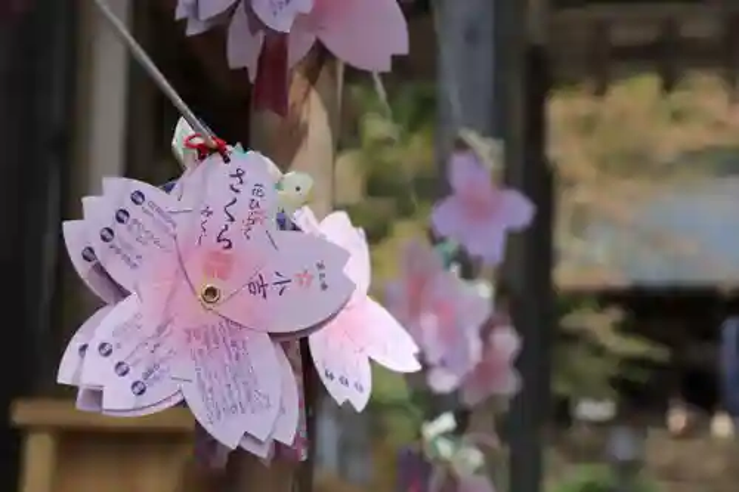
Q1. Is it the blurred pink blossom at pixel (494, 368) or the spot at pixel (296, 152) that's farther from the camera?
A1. It would be the blurred pink blossom at pixel (494, 368).

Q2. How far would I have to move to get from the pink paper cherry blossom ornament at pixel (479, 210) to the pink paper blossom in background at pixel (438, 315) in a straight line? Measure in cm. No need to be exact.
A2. About 13 cm.

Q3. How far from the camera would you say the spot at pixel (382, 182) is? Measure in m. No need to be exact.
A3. 2.28 m from the camera.

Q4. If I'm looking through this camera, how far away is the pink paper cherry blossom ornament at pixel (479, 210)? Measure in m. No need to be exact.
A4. Approximately 1.72 m.

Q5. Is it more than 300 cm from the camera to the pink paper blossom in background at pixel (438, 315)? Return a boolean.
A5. false

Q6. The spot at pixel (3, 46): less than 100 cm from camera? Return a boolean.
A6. false

